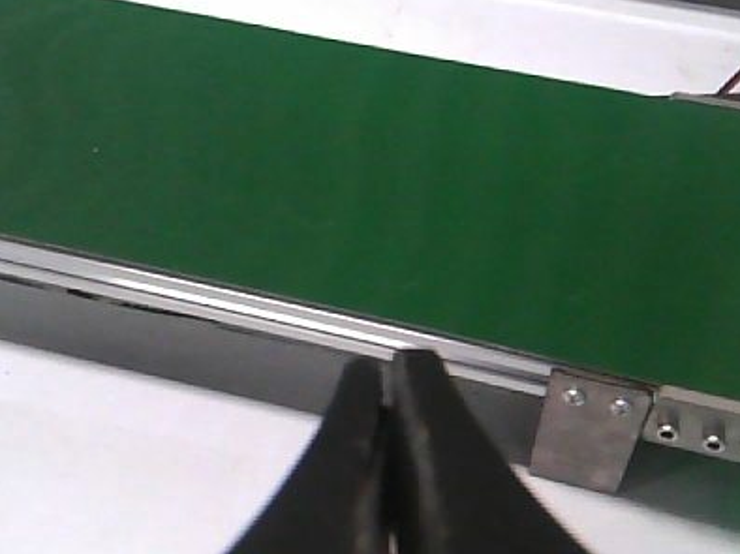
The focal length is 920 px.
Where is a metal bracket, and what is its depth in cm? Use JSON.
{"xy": [596, 415], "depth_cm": 31.5}
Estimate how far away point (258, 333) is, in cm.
33.3
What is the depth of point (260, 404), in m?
0.372
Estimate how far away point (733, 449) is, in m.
0.302
